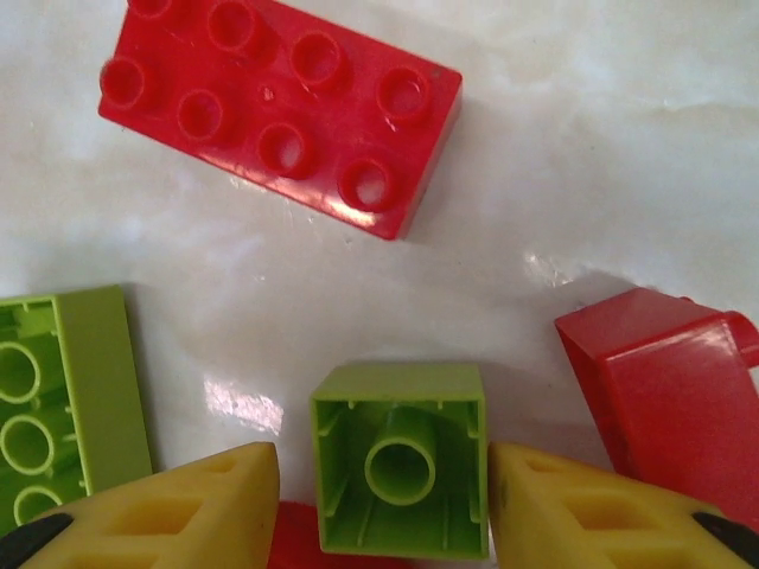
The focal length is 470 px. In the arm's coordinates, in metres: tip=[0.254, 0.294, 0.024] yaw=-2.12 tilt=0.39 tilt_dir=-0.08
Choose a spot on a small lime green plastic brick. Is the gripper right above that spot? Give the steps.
Small lime green plastic brick: pixel (402, 456)
Where the gripper would land: (382, 465)
Offset right in the picture ~ 0.003 m
Offset up in the picture ~ 0.001 m
Picture right, in the arm's axes = (cos(yaw), sin(yaw)) = (cos(-2.12), sin(-2.12)) = (-0.522, -0.853)
Picture up, in the arm's axes = (-sin(yaw), cos(yaw)) = (0.853, -0.522)
Move = offset right * picture right + offset up * picture up = 0.003 * (-0.522, -0.853) + 0.001 * (0.853, -0.522) = (-0.001, -0.003) m
Target = tip + move = (0.254, 0.294) + (-0.001, -0.003) = (0.253, 0.291) m
Length of the move = sqrt((-0.001)**2 + (-0.003)**2) = 0.003 m
Lined up (within 0.02 m)? 0.003 < 0.02, so yes
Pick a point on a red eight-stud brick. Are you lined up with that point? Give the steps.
Red eight-stud brick: pixel (279, 114)
Where the gripper would land: (382, 465)
Offset right in the picture ~ -0.018 m
Offset up in the picture ~ 0.068 m
Picture right, in the arm's axes = (cos(yaw), sin(yaw)) = (cos(-2.12), sin(-2.12)) = (-0.522, -0.853)
Picture up, in the arm's axes = (-sin(yaw), cos(yaw)) = (0.853, -0.522)
Move = offset right * picture right + offset up * picture up = -0.018 * (-0.522, -0.853) + 0.068 * (0.853, -0.522) = (0.067, -0.020) m
Target = tip + move = (0.254, 0.294) + (0.067, -0.020) = (0.321, 0.274) m
Length of the move = sqrt(0.067**2 + (-0.020)**2) = 0.070 m
Lined up (within 0.02 m)? 0.070 >= 0.02, so no
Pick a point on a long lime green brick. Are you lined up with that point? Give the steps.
Long lime green brick: pixel (58, 404)
Where the gripper would land: (382, 465)
Offset right in the picture ~ -0.073 m
Offset up in the picture ~ 0.009 m
Picture right, in the arm's axes = (cos(yaw), sin(yaw)) = (cos(-2.12), sin(-2.12)) = (-0.522, -0.853)
Picture up, in the arm's axes = (-sin(yaw), cos(yaw)) = (0.853, -0.522)
Move = offset right * picture right + offset up * picture up = -0.073 * (-0.522, -0.853) + 0.009 * (0.853, -0.522) = (0.046, 0.058) m
Target = tip + move = (0.254, 0.294) + (0.046, 0.058) = (0.300, 0.352) m
Length of the move = sqrt(0.046**2 + 0.058**2) = 0.074 m
Lined up (within 0.02 m)? 0.074 >= 0.02, so no
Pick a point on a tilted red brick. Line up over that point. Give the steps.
Tilted red brick: pixel (664, 381)
Where the gripper would land: (382, 465)
Offset right in the picture ~ 0.046 m
Offset up in the picture ~ 0.022 m
Picture right, in the arm's axes = (cos(yaw), sin(yaw)) = (cos(-2.12), sin(-2.12)) = (-0.522, -0.853)
Picture up, in the arm's axes = (-sin(yaw), cos(yaw)) = (0.853, -0.522)
Move = offset right * picture right + offset up * picture up = 0.046 * (-0.522, -0.853) + 0.022 * (0.853, -0.522) = (-0.005, -0.051) m
Target = tip + move = (0.254, 0.294) + (-0.005, -0.051) = (0.249, 0.243) m
Length of the move = sqrt((-0.005)**2 + (-0.051)**2) = 0.051 m
Already lined up (within 0.02 m)? 0.051 >= 0.02, so no
